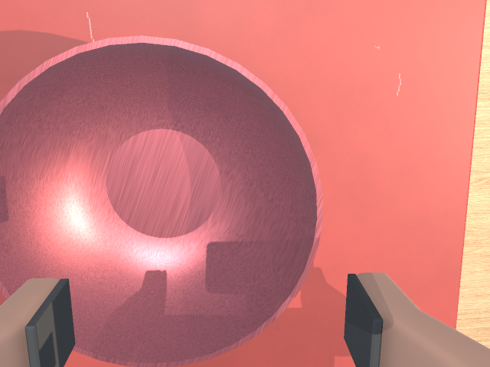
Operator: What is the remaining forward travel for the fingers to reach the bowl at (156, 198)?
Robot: 16.3 cm.
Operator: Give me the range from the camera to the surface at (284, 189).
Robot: 27.3 cm.
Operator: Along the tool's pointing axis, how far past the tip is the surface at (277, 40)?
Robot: 16.6 cm.
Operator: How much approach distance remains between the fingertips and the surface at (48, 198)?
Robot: 14.5 cm.
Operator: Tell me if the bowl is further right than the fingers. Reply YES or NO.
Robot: NO.
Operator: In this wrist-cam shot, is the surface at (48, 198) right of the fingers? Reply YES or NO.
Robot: NO.
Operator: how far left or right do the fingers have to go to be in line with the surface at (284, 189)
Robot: 3.8 cm right.
